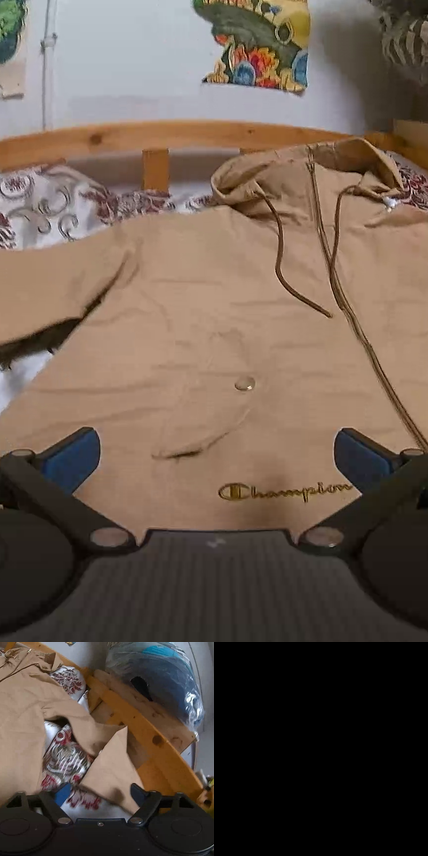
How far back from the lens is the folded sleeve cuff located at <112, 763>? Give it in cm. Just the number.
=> 18.5
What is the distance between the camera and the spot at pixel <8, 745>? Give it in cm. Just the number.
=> 14.1
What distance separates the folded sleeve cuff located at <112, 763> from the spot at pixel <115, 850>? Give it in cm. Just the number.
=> 15.0
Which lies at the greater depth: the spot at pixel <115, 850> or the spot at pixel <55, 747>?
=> spot at pixel <55, 747>
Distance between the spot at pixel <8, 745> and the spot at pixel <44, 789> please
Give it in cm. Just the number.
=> 9.5
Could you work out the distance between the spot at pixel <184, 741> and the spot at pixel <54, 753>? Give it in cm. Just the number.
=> 27.9
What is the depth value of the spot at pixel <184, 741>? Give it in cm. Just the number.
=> 25.4
